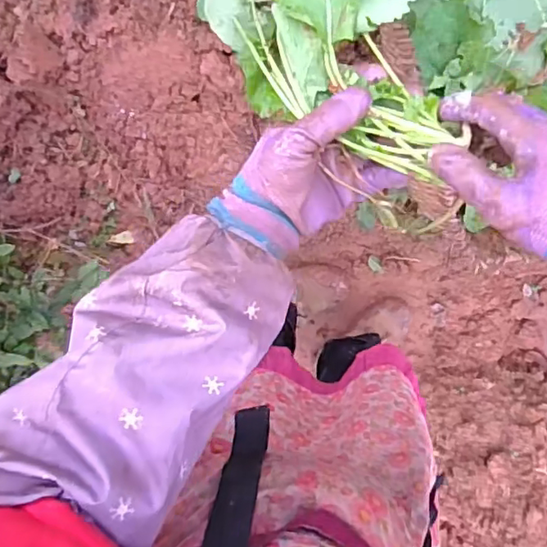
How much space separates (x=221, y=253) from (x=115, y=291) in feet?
0.229

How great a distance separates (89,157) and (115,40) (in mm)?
197

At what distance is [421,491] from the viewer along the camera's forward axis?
49.6cm

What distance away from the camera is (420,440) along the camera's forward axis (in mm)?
571

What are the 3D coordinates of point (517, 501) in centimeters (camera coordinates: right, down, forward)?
(51.0, 46.8, 118.0)

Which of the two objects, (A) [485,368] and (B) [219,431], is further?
(A) [485,368]

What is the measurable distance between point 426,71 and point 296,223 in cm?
39.2

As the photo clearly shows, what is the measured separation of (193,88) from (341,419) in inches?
23.07

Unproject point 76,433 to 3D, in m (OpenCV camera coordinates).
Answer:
(-0.104, 0.084, 0.322)

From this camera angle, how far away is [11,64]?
2.908 feet

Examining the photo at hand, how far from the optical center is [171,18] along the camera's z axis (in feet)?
2.863

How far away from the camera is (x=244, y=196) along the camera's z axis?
386mm

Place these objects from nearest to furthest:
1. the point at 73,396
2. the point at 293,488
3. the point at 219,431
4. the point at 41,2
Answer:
the point at 73,396, the point at 293,488, the point at 219,431, the point at 41,2

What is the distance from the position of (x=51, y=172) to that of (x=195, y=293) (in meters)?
0.728

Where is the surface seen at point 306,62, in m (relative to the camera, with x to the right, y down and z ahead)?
(0.024, -0.144, 0.378)

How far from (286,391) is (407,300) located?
56.8cm

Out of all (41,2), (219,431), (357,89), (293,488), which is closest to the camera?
(357,89)

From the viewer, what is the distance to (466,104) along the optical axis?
0.367 metres

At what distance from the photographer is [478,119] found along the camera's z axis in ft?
1.183

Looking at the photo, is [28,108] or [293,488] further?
[28,108]

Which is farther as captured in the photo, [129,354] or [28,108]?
[28,108]

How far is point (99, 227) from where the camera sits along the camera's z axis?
101.3 centimetres

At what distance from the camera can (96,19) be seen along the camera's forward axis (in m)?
0.885
